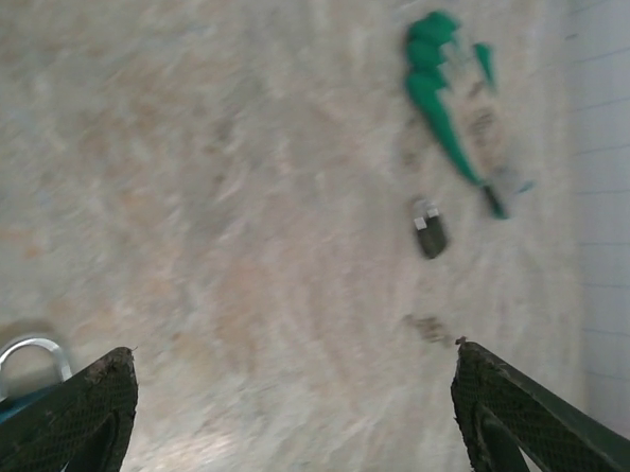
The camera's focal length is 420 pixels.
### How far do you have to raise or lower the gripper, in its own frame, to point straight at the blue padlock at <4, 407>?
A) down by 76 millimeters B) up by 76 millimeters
A)

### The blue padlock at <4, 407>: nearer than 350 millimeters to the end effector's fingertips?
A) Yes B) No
A)

